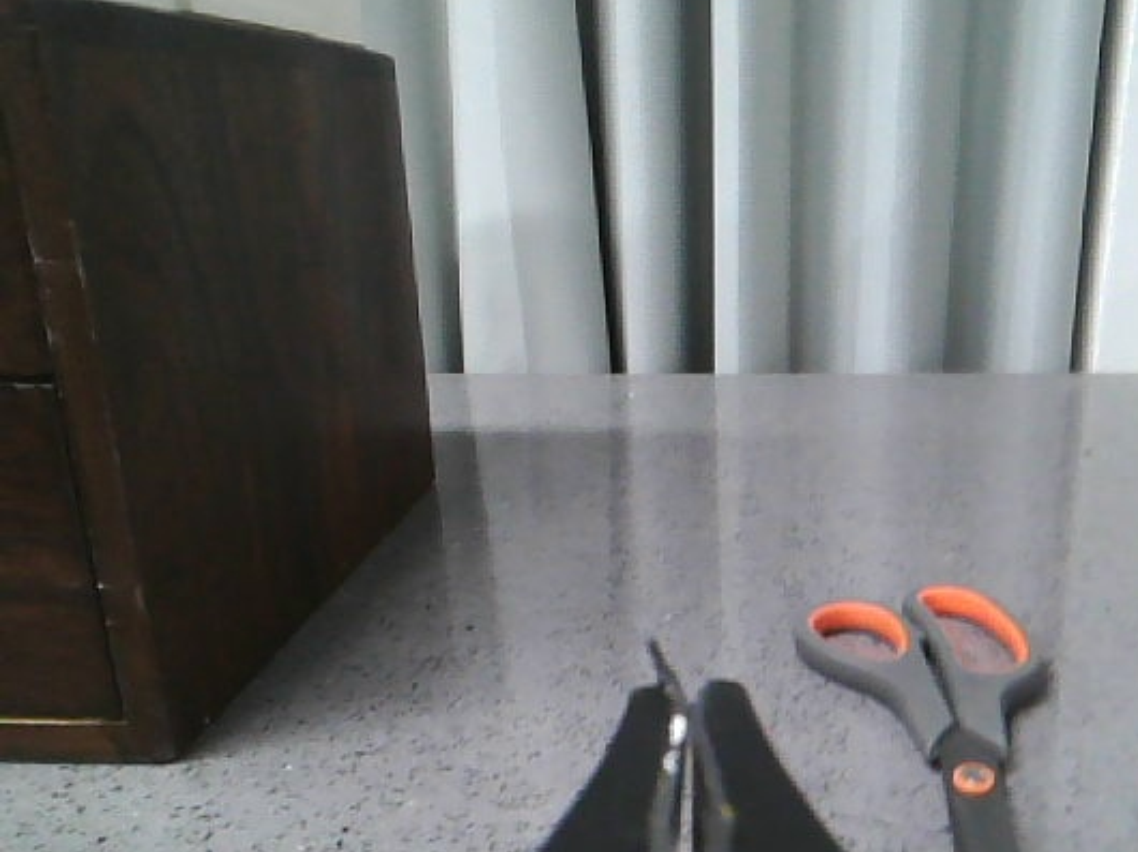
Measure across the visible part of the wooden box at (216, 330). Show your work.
True size ≈ 21.2 cm
Opposite edges: (216, 22), (216, 713)
Size in the image = 713 - 22 = 691 px
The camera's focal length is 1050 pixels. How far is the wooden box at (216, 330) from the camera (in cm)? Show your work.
Depth = focal length * true size / size in the image = 1050 * 21.2 / 691 = 32.2 cm
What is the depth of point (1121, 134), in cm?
69.5
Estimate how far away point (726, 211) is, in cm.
72.3
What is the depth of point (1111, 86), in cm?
69.5
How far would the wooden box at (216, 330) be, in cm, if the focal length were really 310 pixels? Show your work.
Depth = focal length * true size / size in the image = 310 * 21.2 / 691 = 9.5 cm
